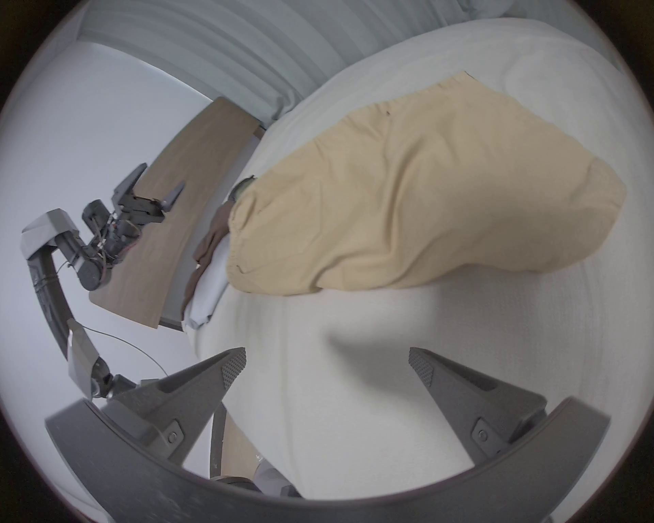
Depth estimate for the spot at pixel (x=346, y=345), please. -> 14.0 centimetres
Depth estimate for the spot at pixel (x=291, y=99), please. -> 92.1 centimetres
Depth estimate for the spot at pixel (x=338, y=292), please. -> 16.8 centimetres
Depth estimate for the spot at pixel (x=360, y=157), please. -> 18.4 centimetres
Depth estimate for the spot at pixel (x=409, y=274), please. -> 11.9 centimetres
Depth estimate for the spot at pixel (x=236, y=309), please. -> 30.0 centimetres
